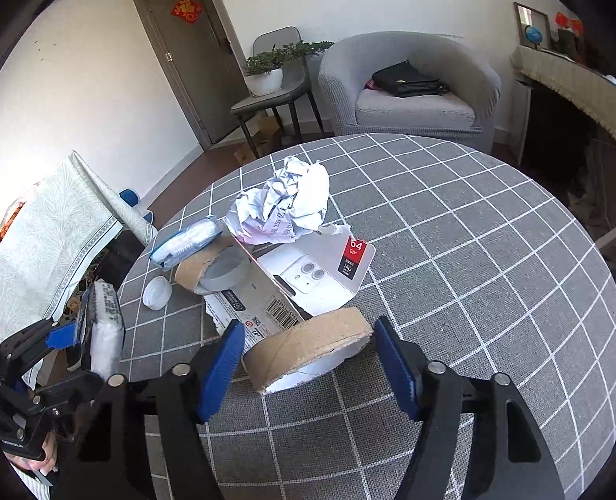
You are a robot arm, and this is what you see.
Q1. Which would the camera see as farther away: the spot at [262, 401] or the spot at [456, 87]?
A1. spot at [456, 87]

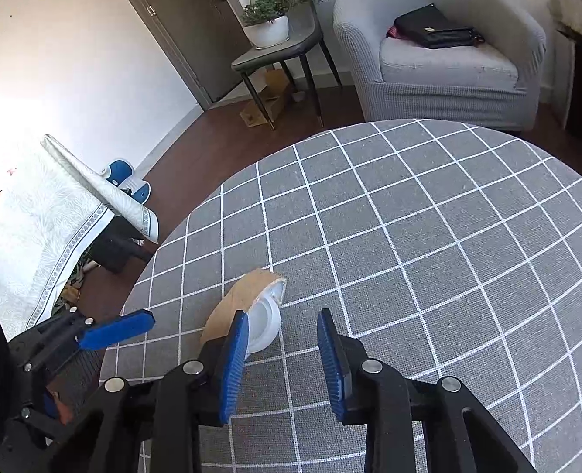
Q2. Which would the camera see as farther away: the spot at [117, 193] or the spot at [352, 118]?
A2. spot at [352, 118]

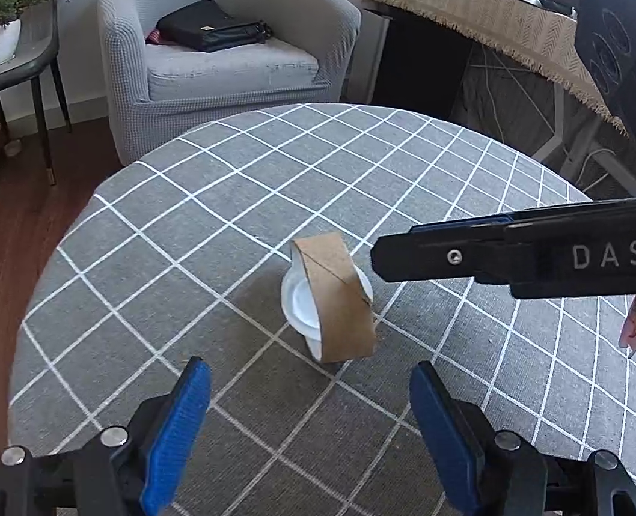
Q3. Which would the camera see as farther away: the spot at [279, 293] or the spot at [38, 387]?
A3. spot at [279, 293]

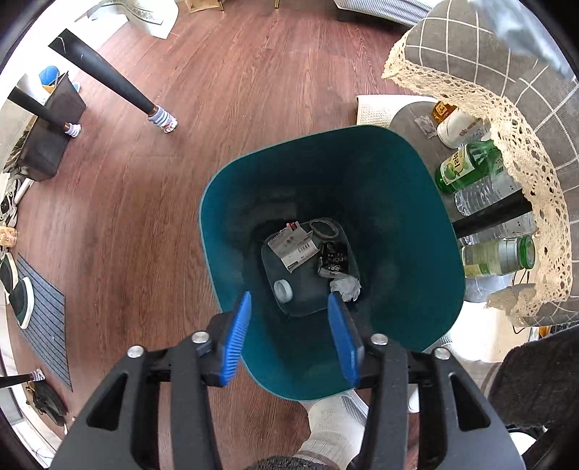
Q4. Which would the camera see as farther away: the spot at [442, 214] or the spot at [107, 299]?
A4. spot at [107, 299]

